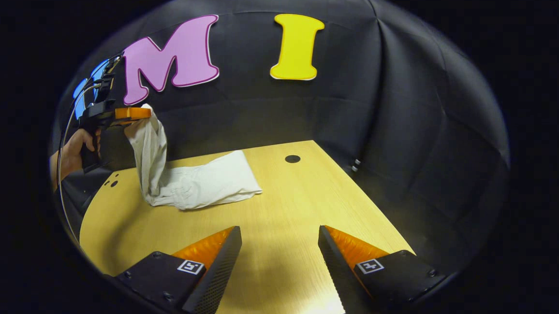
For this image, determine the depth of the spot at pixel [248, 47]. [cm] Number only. 35.0
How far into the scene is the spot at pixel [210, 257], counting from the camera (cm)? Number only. 8.0
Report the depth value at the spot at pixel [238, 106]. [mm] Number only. 485
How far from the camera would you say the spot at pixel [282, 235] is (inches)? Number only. 10.8
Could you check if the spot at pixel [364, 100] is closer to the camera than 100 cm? yes
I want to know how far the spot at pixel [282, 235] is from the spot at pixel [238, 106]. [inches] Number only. 17.8
